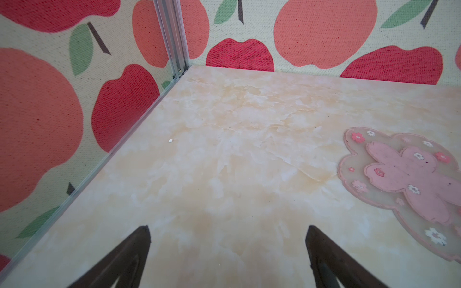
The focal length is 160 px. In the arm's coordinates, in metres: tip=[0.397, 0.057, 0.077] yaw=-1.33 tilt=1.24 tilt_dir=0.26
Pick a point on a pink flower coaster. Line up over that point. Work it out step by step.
Pink flower coaster: pixel (404, 179)
Spot straight below the gripper: (230, 260)
Gap right in the picture ~ 0.203 m
Gap up in the picture ~ 0.069 m
Picture right, in the arm's axes = (cos(yaw), sin(yaw)) = (cos(-1.33), sin(-1.33)) = (0.238, -0.971)
Picture up, in the arm's axes = (-sin(yaw), cos(yaw)) = (0.971, 0.238)
Move = gap right * picture right + gap up * picture up = 0.203 * (0.238, -0.971) + 0.069 * (0.971, 0.238) = (0.115, -0.181) m
Goal = tip + move = (0.397, 0.057) + (0.115, -0.181) = (0.512, -0.124) m
Length of the move = sqrt(0.115**2 + (-0.181)**2) = 0.214 m
Lined up to begin with (within 0.02 m)? 0.214 >= 0.02, so no
